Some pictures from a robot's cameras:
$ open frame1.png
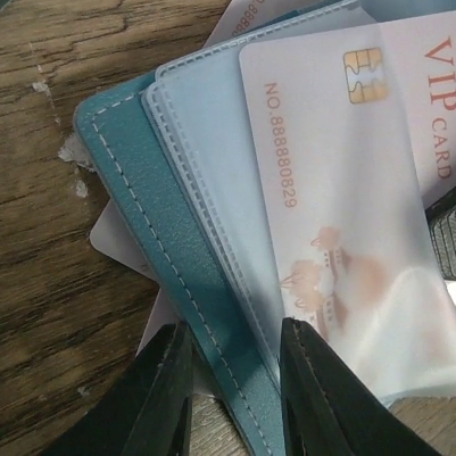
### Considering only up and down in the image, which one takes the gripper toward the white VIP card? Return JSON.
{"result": "up"}

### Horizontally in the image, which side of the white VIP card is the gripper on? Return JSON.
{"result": "left"}

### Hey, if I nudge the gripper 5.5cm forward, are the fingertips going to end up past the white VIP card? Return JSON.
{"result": true}

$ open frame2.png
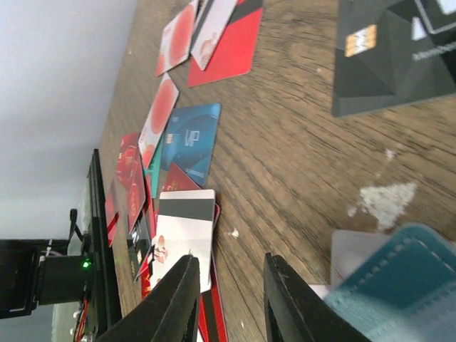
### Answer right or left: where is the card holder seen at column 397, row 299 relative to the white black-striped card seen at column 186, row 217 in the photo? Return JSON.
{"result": "right"}

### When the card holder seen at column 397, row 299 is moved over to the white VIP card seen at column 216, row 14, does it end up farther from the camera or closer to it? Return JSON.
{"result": "farther"}

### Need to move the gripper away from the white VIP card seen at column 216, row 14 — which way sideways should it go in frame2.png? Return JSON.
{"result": "right"}

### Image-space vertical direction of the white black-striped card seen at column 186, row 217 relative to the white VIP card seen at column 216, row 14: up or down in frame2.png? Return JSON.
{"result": "down"}

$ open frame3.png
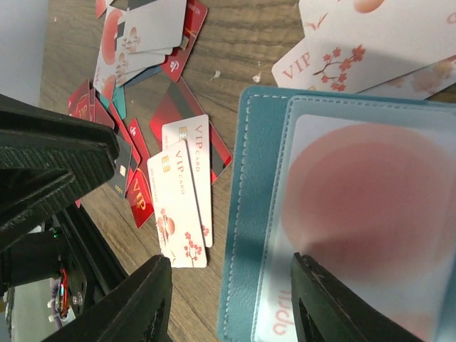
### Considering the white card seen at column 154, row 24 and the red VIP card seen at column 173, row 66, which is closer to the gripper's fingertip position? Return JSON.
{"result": "red VIP card"}

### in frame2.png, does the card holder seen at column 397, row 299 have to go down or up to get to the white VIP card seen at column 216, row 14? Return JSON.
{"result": "up"}

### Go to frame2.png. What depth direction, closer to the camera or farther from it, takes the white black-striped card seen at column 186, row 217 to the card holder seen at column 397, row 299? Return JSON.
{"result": "closer"}

